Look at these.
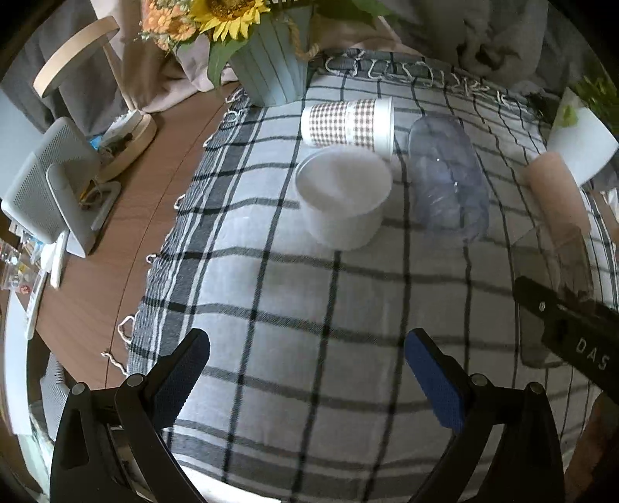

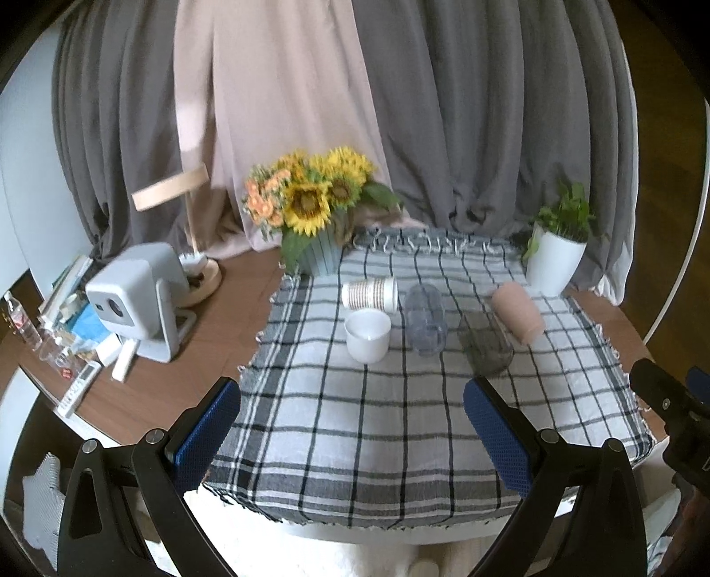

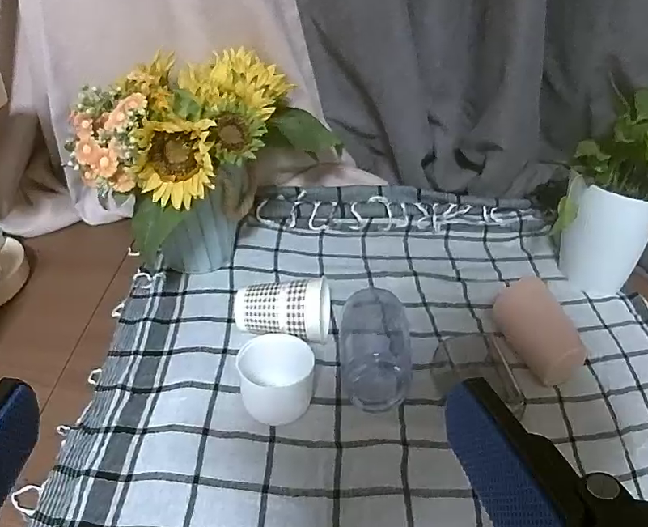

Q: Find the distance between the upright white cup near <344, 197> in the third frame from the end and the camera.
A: 0.157 meters
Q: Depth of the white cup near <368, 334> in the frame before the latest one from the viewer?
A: 0.402 meters
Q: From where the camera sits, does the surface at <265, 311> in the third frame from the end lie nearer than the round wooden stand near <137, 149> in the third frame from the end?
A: yes
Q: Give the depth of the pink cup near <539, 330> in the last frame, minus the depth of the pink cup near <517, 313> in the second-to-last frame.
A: 0.065 meters
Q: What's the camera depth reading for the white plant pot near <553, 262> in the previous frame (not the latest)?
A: 0.471 meters
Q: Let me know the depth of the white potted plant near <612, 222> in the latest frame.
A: 0.546 meters
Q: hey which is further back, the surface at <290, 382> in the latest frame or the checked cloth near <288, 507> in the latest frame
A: the surface at <290, 382> in the latest frame
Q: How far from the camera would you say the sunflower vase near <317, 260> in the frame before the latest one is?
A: 0.579 meters
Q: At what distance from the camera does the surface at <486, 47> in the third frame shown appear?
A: 0.600 meters
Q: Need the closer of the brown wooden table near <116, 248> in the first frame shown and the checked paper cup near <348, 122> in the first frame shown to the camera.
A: the checked paper cup
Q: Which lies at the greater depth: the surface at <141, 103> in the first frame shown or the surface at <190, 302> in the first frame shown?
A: the surface at <141, 103> in the first frame shown
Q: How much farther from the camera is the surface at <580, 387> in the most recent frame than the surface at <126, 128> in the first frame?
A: 0.174 meters
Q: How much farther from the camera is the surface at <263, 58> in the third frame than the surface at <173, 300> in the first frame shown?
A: 0.411 meters
